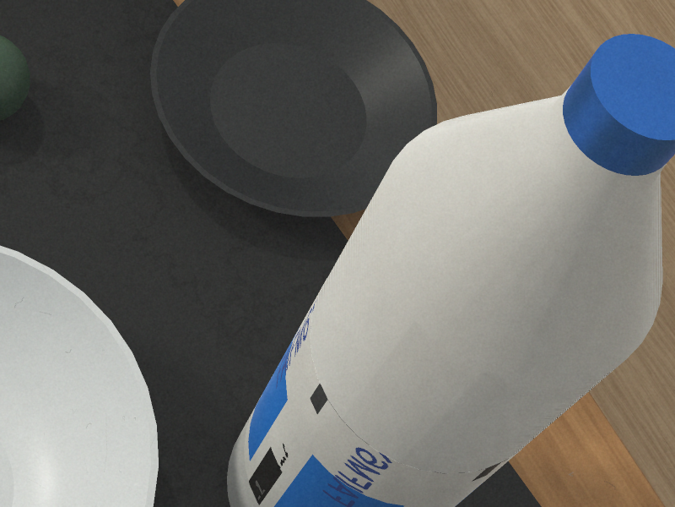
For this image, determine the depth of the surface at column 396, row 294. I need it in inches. Maybe 13.5 inches.
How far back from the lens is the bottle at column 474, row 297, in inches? The depth is 13.0 inches.
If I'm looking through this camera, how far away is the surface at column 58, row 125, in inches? The surface at column 58, row 125 sits about 24.0 inches away.
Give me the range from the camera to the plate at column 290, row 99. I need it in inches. Depth: 25.5 inches.
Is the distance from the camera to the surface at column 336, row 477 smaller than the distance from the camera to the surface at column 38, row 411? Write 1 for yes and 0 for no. 1
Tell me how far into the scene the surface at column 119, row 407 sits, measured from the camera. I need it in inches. 20.1 inches.
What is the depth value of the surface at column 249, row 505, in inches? 20.4 inches.
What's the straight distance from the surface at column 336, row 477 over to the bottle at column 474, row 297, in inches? Best guess: 5.2 inches.
